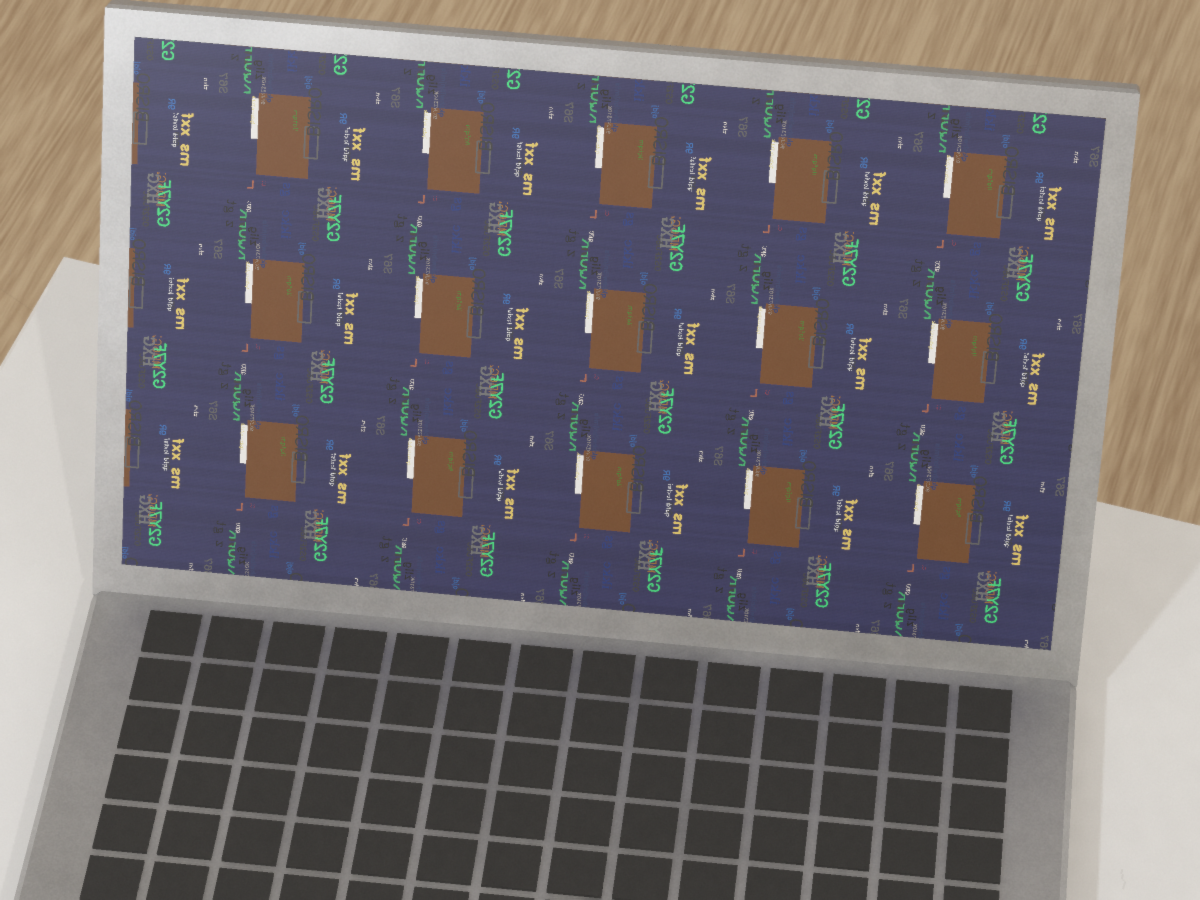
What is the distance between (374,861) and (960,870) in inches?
6.69

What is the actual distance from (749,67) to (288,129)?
13.7 centimetres

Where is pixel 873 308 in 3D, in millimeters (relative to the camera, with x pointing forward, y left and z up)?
(1272, -80, 42)

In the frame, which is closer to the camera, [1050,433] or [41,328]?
[1050,433]

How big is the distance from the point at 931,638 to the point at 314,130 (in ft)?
0.788

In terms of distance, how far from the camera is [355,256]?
1282 millimetres

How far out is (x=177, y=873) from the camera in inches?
49.26

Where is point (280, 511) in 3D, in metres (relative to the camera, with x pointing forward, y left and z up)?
(1.311, 0.097, -0.019)

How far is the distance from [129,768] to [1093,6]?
71.07 inches

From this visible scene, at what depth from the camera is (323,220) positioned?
1279 mm

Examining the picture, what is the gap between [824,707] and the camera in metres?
1.298

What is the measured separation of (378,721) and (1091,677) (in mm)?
219

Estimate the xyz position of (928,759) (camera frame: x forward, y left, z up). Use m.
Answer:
(1.283, -0.097, -0.092)

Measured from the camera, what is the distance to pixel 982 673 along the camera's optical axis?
4.289 feet

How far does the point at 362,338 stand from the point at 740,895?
201 millimetres

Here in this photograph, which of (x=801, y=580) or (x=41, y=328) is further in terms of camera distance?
(x=41, y=328)

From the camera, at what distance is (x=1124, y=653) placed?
132.9cm

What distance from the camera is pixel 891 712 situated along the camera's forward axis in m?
1.296

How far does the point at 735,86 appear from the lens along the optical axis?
4.113 feet

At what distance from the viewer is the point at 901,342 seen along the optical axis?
127.4 centimetres
